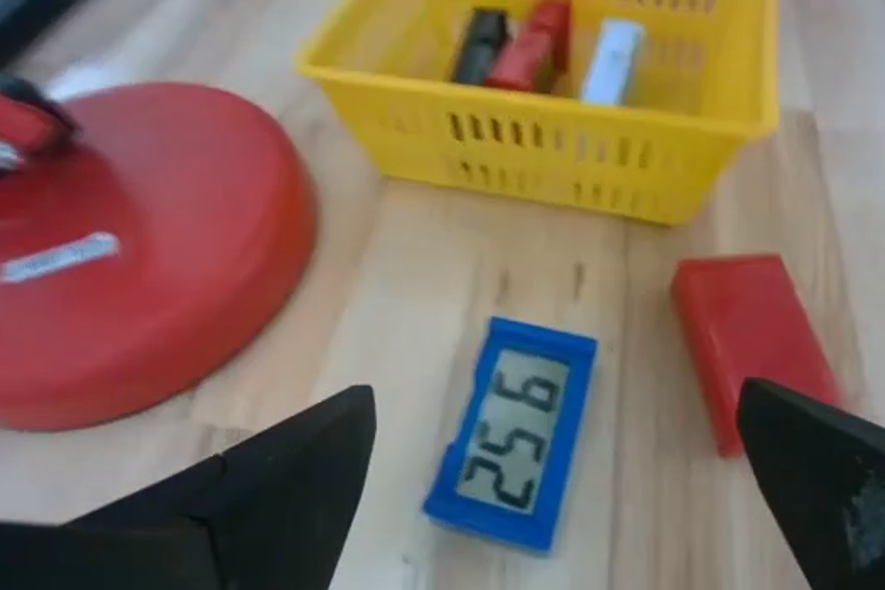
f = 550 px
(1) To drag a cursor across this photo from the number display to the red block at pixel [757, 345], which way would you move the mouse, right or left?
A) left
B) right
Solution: B)
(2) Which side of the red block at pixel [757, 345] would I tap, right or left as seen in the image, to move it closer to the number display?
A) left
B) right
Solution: B)
